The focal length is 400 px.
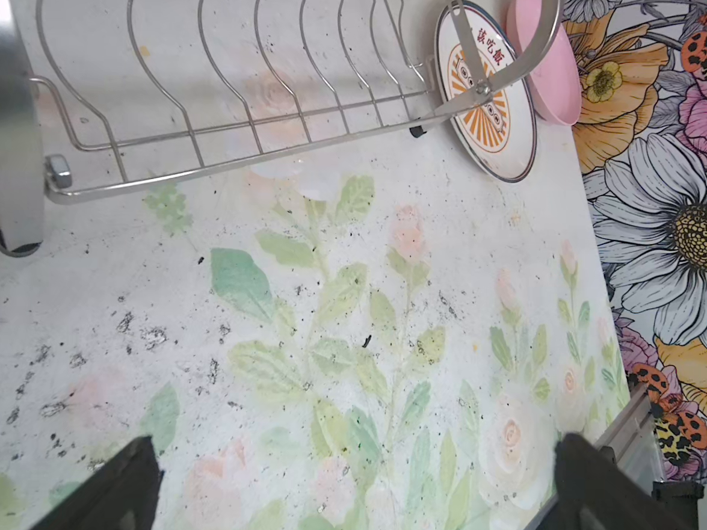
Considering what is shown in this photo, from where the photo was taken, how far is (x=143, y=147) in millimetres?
221

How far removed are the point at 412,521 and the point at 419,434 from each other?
56 millimetres

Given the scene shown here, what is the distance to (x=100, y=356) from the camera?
200mm

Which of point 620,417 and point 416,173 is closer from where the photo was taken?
point 416,173

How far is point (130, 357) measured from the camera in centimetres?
20.8

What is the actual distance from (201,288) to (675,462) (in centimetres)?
81.5

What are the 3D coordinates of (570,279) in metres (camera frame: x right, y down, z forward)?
(0.299, 0.017, 0.558)

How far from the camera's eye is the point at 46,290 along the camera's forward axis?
188 mm

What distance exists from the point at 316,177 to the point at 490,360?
249mm

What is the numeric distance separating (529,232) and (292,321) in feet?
1.171

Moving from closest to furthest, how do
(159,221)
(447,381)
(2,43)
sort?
(2,43) < (159,221) < (447,381)

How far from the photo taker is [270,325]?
25.9 centimetres

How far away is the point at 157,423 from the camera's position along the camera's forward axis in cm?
21.3

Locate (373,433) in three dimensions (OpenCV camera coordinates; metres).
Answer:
(0.015, 0.112, 0.303)

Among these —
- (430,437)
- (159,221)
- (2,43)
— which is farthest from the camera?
(430,437)

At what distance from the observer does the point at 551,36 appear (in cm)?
26.9

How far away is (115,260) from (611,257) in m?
0.764

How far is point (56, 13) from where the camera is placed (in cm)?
19.9

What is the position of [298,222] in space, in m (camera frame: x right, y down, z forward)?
(-0.038, -0.028, 0.281)

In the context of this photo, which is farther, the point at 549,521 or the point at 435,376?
the point at 549,521

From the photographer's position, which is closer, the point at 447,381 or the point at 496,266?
the point at 447,381

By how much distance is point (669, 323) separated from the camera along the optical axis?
660 millimetres

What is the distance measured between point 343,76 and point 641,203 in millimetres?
599
